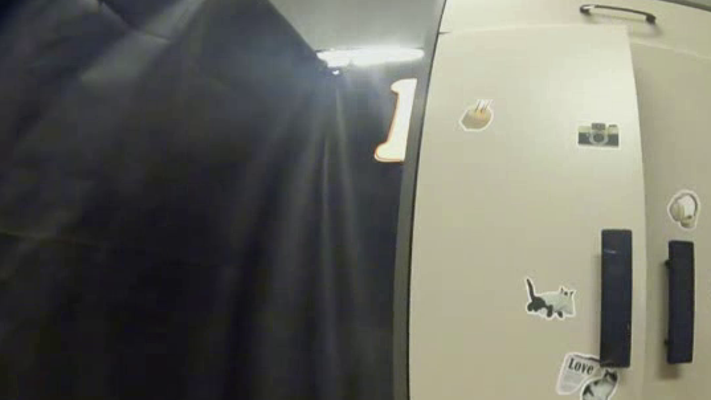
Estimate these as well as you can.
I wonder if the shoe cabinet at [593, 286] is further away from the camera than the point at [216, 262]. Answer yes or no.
No.
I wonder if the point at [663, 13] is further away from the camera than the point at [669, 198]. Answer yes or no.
Yes.
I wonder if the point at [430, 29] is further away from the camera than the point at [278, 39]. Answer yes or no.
No.
